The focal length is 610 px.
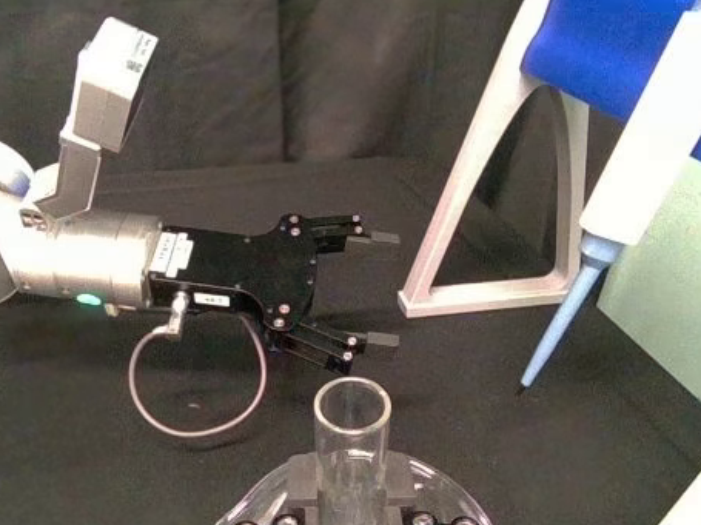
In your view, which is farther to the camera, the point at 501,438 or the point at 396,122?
the point at 396,122

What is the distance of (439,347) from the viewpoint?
1.616 ft

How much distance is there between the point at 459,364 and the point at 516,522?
0.460 ft

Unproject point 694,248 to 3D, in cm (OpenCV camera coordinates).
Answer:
(43.7, -1.7, 80.8)

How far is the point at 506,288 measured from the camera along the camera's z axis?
551 millimetres

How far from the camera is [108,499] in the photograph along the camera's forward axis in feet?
1.122

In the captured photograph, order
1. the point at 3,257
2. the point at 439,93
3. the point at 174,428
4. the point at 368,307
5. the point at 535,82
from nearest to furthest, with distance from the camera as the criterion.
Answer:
1. the point at 3,257
2. the point at 174,428
3. the point at 535,82
4. the point at 368,307
5. the point at 439,93

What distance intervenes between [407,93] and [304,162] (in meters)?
0.160

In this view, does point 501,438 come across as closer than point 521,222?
Yes

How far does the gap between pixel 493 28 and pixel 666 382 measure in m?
0.486

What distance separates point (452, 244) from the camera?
63.3cm

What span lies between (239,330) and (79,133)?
25.3 centimetres

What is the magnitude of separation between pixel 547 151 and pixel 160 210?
0.529m

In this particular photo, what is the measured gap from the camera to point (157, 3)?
0.664 meters

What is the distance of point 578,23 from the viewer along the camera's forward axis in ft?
1.267

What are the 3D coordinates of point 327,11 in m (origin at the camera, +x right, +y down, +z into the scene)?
(-0.028, -0.297, 0.727)

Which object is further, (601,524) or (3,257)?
(601,524)

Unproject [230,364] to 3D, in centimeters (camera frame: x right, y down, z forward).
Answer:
(-9.1, 7.7, 45.0)

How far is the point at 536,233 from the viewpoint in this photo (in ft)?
3.074

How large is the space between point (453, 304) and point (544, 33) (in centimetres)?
22.2

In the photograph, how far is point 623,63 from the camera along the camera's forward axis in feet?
1.131

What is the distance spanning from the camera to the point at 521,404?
1.457 ft

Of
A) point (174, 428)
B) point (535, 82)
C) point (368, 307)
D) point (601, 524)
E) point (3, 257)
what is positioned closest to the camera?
point (3, 257)
